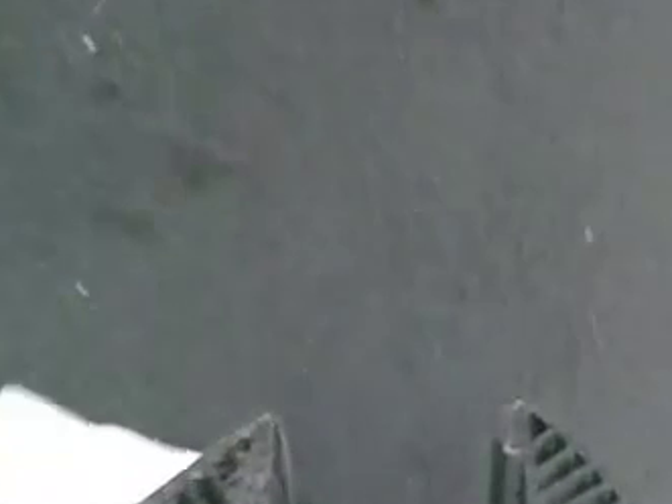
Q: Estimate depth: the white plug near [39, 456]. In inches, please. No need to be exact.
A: 6 inches
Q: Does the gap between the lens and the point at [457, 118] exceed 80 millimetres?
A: Yep
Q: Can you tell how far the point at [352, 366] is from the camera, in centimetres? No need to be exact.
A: 18 centimetres
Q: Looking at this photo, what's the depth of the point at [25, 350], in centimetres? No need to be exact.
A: 14 centimetres
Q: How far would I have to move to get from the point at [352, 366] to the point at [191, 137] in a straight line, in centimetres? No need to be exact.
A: 5 centimetres
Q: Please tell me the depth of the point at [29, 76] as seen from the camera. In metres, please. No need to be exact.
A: 0.14 metres
